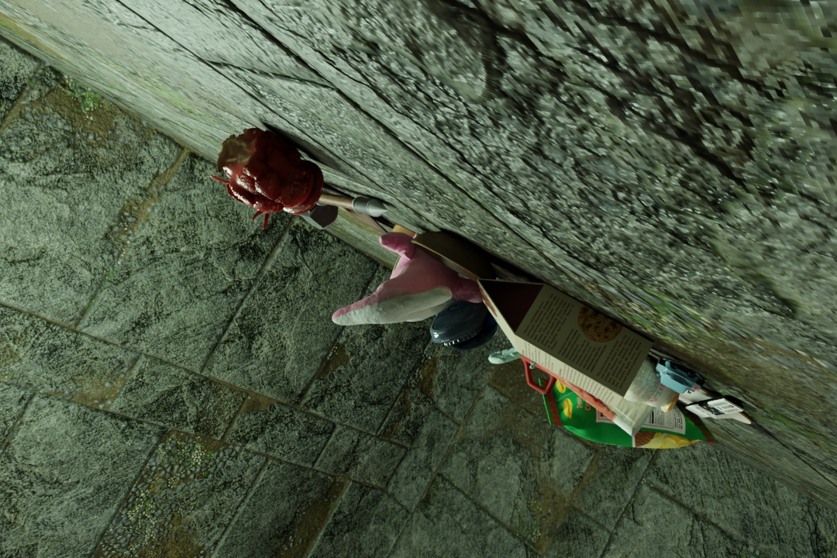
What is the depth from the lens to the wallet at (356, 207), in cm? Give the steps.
Edge pixels: (319, 200), (387, 230)
Actual span parallel to the image plane: about 11.8 cm
Span in pixels = sqrt((387 - 319)^2 + (230 - 200)^2) = 74 px
Focal length: about 710 px
Distance = focal length * actual span / span in pixels = 710 * 11.8 / 74 = 113.2 cm
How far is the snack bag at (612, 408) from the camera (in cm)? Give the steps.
Edge pixels: (525, 376), (643, 422)
Actual span parallel to the image plane: about 18.6 cm
Span in pixels = sqrt((643 - 525)^2 + (422 - 376)^2) = 127 px
Distance = focal length * actual span / span in pixels = 710 * 18.6 / 127 = 104.0 cm
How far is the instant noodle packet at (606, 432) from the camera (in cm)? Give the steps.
Edge pixels: (545, 405), (714, 439)
Actual span parallel to the image plane: about 27.8 cm
Span in pixels = sqrt((714 - 545)^2 + (439 - 405)^2) = 172 px
Distance = focal length * actual span / span in pixels = 710 * 27.8 / 172 = 114.8 cm
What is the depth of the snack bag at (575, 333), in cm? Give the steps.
Edge pixels: (478, 283), (636, 376)
Actual span parallel to the image plane: about 21.5 cm
Span in pixels = sqrt((636 - 478)^2 + (376 - 283)^2) = 183 px
Distance = focal length * actual span / span in pixels = 710 * 21.5 / 183 = 83.4 cm
